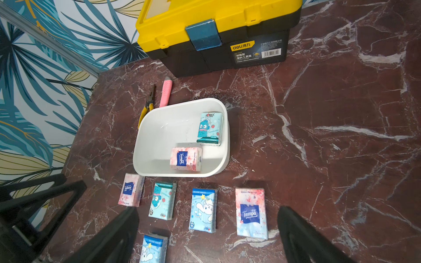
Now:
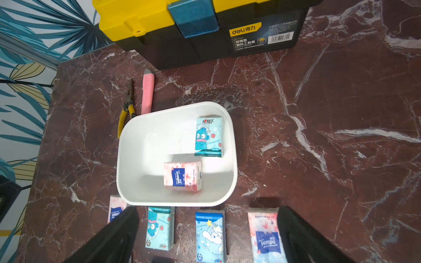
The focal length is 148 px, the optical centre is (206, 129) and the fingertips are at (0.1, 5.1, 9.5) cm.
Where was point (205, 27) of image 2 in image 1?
[211, 43]
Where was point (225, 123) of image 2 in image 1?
[223, 117]
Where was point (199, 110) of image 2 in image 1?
[204, 105]
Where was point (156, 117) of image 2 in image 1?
[169, 110]
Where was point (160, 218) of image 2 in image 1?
[163, 192]
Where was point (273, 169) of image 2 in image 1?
[261, 157]
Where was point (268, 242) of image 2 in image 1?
[249, 213]
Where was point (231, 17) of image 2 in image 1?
[230, 36]
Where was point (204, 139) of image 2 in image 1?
[206, 128]
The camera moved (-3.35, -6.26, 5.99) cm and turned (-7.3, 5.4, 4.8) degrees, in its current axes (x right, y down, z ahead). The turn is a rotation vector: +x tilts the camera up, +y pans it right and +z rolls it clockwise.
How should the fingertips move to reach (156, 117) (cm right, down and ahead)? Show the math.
In image 1: (169, 110)
Lens distortion: small
Without the rotation = (169, 110) rotated by (7.3, -5.4, -4.8) degrees = (150, 94)
Shift in y = 94 - 117 = -23 px
Pixels from centre = 94 - 129 = -35 px
Depth = (focal length × move down - pixels from centre × move ahead) / shift = (148 × (-6.26) - (-35) × 5.99) / (-23) = (-926.48 - (-209.65)) / (-23) = -716.83 / (-23) = 31.2 cm
Right of the camera ≈ -10.7 cm
Down from the camera ≈ -2.3 cm
Offset = (right, down, depth) - fingertips = (-10.7, -2.3, 31.2) - (0.1, 5.1, 9.5) = (-10.8, -7.4, 21.7) cm
Between the fingers? no
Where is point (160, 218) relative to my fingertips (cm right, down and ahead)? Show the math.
In image 1: (163, 192)
Lens distortion: small
Without the rotation = (163, 192) rotated by (7.3, -5.4, -4.8) degrees = (154, 176)
Shift in y = 176 - 218 = -42 px
Pixels from centre = 176 - 129 = 47 px
Depth = (focal length × move down - pixels from centre × move ahead) / shift = (148 × (-6.26) - 47 × 5.99) / (-42) = (-926.48 - 281.53) / (-42) = -1208.01 / (-42) = 28.8 cm
Right of the camera ≈ -9.1 cm
Down from the camera ≈ 16.1 cm
Offset = (right, down, depth) - fingertips = (-9.1, 16.1, 28.8) - (0.1, 5.1, 9.5) = (-9.2, 11.0, 19.3) cm
Between the fingers? no
